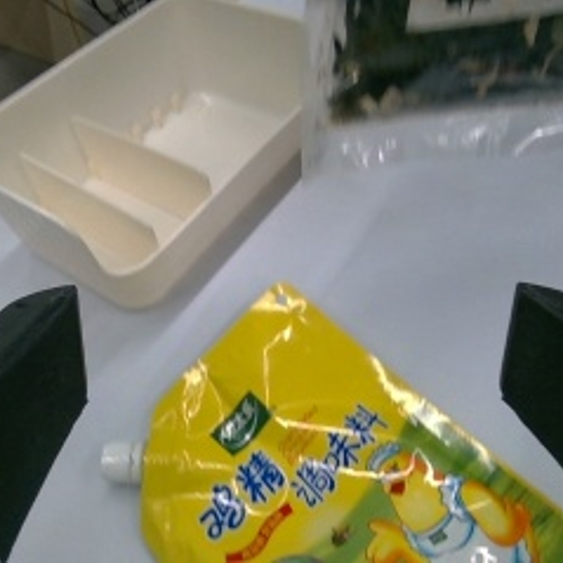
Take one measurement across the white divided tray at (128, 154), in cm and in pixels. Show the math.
Actual size ≈ 16.3 cm
Opposite edges: (80, 51), (240, 211)
Size in the image = √((240 - 80)² + (211 - 51)²) = 226 px
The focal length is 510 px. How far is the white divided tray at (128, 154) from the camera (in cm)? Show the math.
Depth = focal length · actual size / size in the image = 510 · 16.3 / 226 = 36.8 cm
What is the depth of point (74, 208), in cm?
34.4
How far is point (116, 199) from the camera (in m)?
0.394
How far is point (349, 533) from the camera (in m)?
0.227
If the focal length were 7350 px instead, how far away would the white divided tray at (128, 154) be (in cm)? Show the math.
Depth = focal length · actual size / size in the image = 7350 · 16.3 / 226 = 530.1 cm
